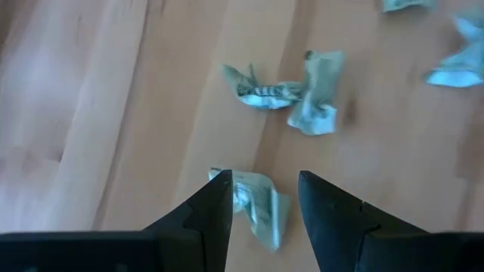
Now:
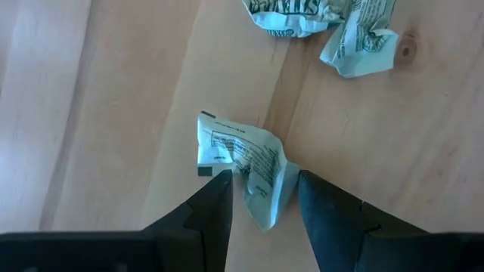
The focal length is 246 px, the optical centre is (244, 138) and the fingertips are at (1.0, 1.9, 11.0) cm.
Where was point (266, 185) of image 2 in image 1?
[266, 215]
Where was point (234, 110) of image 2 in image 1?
[231, 162]
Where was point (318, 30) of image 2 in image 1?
[285, 105]
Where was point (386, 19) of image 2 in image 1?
[329, 98]
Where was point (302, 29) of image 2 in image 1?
[274, 104]
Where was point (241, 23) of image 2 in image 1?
[233, 102]
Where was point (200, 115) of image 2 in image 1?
[210, 171]
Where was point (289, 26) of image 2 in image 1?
[265, 103]
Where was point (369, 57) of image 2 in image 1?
[320, 122]
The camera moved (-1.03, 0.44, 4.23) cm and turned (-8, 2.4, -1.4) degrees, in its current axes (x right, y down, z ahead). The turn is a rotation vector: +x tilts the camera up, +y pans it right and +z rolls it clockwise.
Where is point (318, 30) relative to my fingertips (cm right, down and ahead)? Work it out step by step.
In image 1: (285, 105)
Lens distortion: small
Corrected for the turn = (285, 105) rotated by (8, -2.4, 1.4) degrees = (277, 70)
Shift in x = 277 - 318 = -41 px
Pixels from centre = 277 - 244 = 33 px
Depth = (focal length × move right - pixels from centre × move ahead) / shift = (246 × (-1.03) - 33 × 4.23) / (-41) = (-253.38 - 139.59) / (-41) = -392.97 / (-41) = 9.6 cm
Right of the camera = (x - centre x) × depth / focal length = (318 - 244) × 9.6 / 246 = 2.9 cm
Down from the camera = (y - centre y) × depth / focal length = (30 - 138) × 9.6 / 246 = -4.2 cm
From the fingertips = (right, down, depth) - fingertips = (2.9, -4.2, 9.6) - (1.0, 1.9, 11.0) = (1.9, -6.1, -1.4) cm
Would closing now pinch that exact spot? no
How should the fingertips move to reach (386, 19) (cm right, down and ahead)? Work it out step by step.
In image 1: (329, 98)
Lens distortion: small
Corrected for the turn = (329, 98) rotated by (8, -2.4, 1.4) degrees = (322, 65)
Shift in x = 322 - 386 = -64 px
Pixels from centre = 322 - 244 = 78 px
Depth = (focal length × move right - pixels from centre × move ahead) / shift = (246 × (-1.03) - 78 × 4.23) / (-64) = (-253.38 - 329.94) / (-64) = -583.32 / (-64) = 9.1 cm
Right of the camera ≈ 5.4 cm
Down from the camera ≈ -4.5 cm
From the fingertips = (right, down, depth) - fingertips = (5.4, -4.5, 9.1) - (1.0, 1.9, 11.0) = (4.4, -6.4, -1.9) cm
Would closing now pinch that exact spot? no
